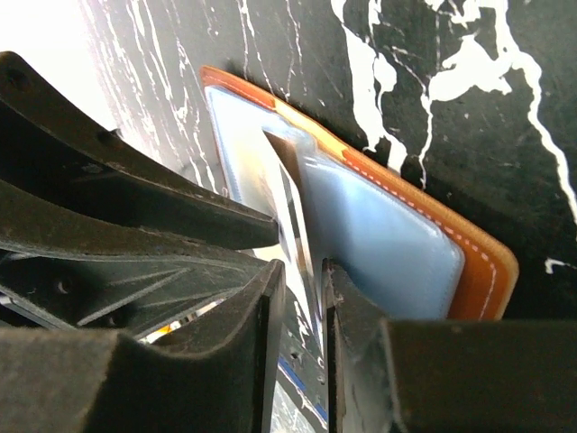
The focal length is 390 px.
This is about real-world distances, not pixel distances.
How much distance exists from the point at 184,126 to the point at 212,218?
130mm

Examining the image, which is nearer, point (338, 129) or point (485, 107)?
point (485, 107)

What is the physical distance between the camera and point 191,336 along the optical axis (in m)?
0.08

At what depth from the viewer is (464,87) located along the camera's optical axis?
0.08m

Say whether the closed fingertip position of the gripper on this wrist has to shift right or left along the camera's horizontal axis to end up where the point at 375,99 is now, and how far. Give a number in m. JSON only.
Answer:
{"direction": "right", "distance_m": 0.018}

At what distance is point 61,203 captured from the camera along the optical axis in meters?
0.16

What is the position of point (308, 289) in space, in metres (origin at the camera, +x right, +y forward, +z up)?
(0.009, 0.171, -0.032)

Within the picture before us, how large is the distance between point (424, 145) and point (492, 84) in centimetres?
2.4

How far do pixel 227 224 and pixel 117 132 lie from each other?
21.12 inches

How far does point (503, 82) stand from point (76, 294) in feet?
0.53

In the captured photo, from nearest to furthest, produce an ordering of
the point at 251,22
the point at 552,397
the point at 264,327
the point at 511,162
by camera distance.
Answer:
1. the point at 552,397
2. the point at 511,162
3. the point at 264,327
4. the point at 251,22

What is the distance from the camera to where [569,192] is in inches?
2.64

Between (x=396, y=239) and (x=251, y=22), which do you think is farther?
(x=251, y=22)

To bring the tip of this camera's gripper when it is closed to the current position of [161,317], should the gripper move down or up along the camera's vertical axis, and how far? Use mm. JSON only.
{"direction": "down", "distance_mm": 25}

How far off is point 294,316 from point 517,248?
17.8 cm

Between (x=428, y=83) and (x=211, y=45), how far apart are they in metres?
0.12

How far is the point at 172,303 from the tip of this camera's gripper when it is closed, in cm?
6.3

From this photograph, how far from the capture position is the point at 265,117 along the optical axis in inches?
5.81

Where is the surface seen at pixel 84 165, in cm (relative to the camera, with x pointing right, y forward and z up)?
(-7.6, 15.2, 1.9)

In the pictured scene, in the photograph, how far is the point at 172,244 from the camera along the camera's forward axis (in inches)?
5.83

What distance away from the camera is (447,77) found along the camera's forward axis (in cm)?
8.0

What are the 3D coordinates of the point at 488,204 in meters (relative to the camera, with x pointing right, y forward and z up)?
(0.045, 0.084, 0.003)

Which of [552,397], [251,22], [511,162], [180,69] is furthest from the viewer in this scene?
[180,69]

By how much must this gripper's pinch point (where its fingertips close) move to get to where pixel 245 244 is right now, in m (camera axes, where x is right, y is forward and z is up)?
(-0.024, 0.033, 0.006)

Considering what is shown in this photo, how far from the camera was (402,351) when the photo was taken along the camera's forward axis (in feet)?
0.10

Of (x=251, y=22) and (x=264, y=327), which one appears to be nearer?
(x=264, y=327)

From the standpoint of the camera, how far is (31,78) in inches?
5.70
